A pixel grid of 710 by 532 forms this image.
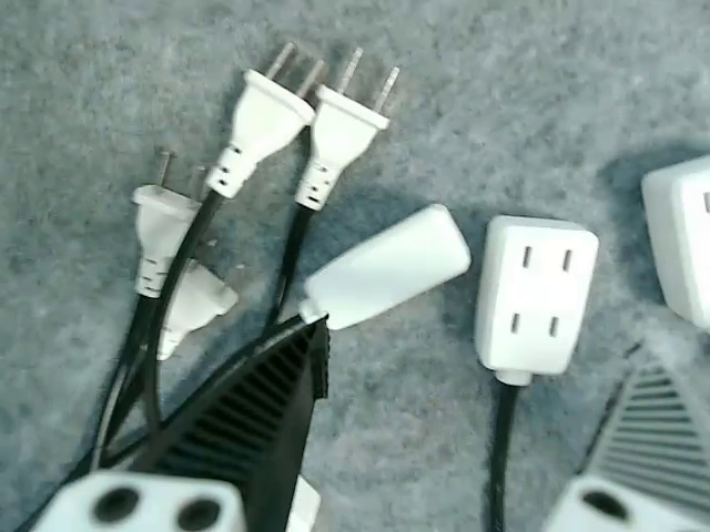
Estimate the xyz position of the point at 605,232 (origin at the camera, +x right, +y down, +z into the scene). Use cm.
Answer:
(8.3, -1.2, 16.8)

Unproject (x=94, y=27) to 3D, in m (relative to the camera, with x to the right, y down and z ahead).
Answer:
(-0.090, -0.083, 0.174)

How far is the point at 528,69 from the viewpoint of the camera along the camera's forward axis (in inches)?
6.41

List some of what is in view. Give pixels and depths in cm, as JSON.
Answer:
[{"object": "face-up socket", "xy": [535, 290], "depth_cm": 16.5}, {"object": "grey bench", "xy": [533, 90], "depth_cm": 16.4}]

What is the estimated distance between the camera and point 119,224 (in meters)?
0.189

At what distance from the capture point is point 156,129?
7.06 inches

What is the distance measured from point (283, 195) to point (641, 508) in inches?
5.59

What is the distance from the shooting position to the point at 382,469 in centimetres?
19.5

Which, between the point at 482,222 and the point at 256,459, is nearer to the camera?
the point at 256,459

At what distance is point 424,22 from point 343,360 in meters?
0.121

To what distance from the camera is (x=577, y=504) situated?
72 millimetres

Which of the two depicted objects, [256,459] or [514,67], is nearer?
[256,459]

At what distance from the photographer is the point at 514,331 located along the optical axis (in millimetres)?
170

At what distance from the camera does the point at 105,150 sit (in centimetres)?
18.3

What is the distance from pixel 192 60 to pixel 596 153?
0.455ft

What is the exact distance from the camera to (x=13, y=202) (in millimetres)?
186

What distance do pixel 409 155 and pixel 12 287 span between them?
6.41 inches
